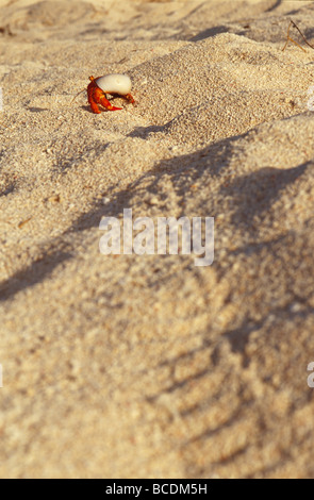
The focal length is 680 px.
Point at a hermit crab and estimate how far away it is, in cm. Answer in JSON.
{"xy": [110, 88], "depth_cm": 57.2}
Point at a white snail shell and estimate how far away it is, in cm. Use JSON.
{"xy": [115, 84], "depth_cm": 57.1}
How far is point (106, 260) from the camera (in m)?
0.410
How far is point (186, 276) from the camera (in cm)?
39.2
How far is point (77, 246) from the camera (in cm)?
42.3
